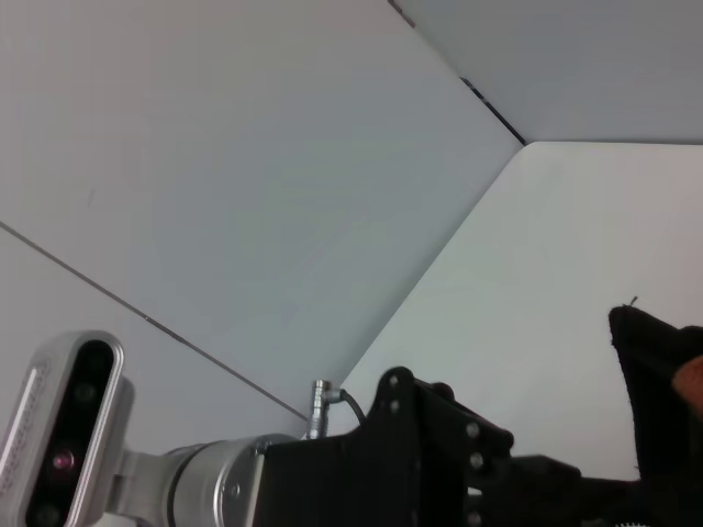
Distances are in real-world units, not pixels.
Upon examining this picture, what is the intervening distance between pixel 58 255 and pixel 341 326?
29.3 centimetres

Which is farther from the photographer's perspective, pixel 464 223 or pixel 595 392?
pixel 464 223

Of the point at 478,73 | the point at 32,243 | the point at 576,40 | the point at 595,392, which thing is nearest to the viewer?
the point at 595,392

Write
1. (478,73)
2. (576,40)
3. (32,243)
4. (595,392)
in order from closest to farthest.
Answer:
(595,392) < (576,40) < (32,243) < (478,73)

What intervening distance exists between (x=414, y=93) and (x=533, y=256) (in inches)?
8.84

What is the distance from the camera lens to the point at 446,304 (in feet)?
2.204

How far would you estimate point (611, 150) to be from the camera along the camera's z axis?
62.2 cm

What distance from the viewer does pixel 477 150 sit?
29.52 inches

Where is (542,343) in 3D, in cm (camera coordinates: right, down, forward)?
(14.6, 6.2, 53.3)

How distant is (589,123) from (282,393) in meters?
0.418

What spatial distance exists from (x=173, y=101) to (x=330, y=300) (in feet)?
0.849

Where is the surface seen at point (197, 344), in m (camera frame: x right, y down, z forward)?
(-0.166, 0.081, 0.683)

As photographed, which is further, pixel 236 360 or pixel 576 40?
pixel 236 360

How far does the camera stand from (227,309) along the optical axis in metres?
0.687

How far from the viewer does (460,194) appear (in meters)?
0.754

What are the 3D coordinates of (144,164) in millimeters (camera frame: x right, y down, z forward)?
(-202, -95, 629)

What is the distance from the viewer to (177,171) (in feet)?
2.104

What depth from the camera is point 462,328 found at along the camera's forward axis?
62.6 centimetres

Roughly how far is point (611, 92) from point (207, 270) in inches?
16.11

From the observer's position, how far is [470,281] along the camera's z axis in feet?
2.176

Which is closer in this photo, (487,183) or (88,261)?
(88,261)

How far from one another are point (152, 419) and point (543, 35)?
519 mm

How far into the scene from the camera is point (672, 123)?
0.545 meters
